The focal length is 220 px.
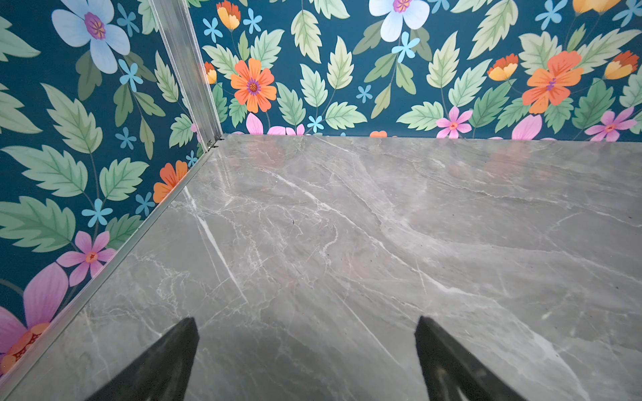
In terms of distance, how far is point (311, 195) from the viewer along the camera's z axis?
297 mm

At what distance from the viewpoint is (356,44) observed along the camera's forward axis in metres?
0.36

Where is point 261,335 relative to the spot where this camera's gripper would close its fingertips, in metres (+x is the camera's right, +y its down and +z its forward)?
(-0.035, 0.047, 0.084)

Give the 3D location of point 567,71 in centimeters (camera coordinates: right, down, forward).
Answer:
(40.1, -19.0, 34.5)

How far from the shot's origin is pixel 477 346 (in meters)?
0.16

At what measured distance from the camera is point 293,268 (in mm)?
220

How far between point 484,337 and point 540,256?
0.369 ft

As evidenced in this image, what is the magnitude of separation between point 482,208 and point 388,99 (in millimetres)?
238

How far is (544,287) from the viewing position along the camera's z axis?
19.3 centimetres

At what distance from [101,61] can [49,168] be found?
14.1 cm

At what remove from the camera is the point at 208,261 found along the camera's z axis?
0.757 feet

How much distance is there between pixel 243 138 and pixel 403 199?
0.31 m

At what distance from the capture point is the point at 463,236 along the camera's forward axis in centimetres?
23.8

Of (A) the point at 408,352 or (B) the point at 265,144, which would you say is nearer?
(A) the point at 408,352

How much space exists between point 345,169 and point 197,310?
0.815ft

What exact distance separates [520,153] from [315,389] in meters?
0.42

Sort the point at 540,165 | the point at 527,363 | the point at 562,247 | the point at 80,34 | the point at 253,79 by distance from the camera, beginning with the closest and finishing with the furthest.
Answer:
1. the point at 527,363
2. the point at 562,247
3. the point at 80,34
4. the point at 540,165
5. the point at 253,79

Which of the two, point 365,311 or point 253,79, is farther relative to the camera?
point 253,79

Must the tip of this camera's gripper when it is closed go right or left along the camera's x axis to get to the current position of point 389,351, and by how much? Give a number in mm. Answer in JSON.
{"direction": "right", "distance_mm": 61}

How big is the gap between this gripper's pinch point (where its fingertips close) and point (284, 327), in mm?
99

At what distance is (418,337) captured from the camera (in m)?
0.09

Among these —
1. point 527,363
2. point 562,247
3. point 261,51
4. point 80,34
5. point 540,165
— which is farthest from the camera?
point 261,51

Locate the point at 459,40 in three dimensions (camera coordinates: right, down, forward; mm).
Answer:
(234, -233, 344)

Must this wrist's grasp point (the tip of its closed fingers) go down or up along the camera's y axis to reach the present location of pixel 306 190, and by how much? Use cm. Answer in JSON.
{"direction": "up", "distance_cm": 6.6}

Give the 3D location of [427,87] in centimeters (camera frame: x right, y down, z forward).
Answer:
(20.6, -18.7, 38.5)

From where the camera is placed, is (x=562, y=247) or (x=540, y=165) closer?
(x=562, y=247)

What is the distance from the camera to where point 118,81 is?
0.31 m
